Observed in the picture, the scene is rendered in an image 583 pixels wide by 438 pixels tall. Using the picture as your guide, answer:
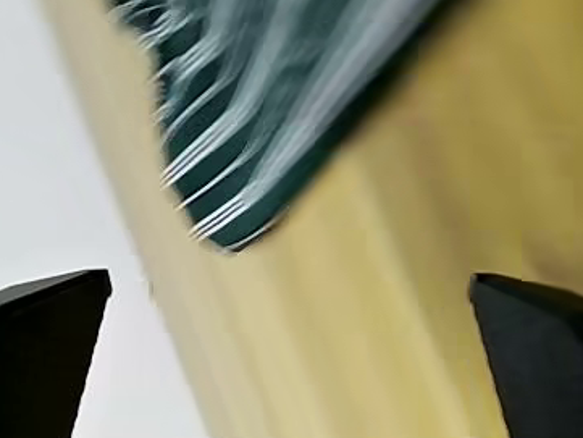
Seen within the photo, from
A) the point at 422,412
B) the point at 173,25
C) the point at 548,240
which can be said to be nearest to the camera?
the point at 548,240

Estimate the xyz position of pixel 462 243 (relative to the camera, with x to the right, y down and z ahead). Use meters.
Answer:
(0.051, 0.007, 0.147)

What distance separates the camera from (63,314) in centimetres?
7.9

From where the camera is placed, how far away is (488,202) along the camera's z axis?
0.439ft

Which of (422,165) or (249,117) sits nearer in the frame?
(422,165)

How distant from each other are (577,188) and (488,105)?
0.030 metres

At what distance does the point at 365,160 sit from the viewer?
17.7 cm

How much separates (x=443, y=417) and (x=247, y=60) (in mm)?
170

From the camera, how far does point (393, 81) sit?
153 millimetres

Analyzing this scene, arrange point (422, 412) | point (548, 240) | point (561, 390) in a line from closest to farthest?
1. point (561, 390)
2. point (548, 240)
3. point (422, 412)

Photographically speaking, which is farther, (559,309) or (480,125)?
(480,125)

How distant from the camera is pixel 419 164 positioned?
0.153 m

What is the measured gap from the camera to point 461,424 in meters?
0.174

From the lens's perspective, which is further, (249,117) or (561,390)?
(249,117)

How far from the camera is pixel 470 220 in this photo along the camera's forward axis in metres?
0.141

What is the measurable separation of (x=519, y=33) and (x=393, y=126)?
0.050 meters

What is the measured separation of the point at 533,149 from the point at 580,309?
0.196 feet

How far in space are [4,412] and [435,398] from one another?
157 millimetres

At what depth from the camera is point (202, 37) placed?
0.253 meters

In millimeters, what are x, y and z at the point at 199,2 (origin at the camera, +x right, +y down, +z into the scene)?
(-46, -109, 248)

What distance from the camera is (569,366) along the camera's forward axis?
2.55 inches

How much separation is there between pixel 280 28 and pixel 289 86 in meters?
0.022

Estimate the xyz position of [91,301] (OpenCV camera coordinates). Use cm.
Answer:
(-3.7, 1.5, 8.8)
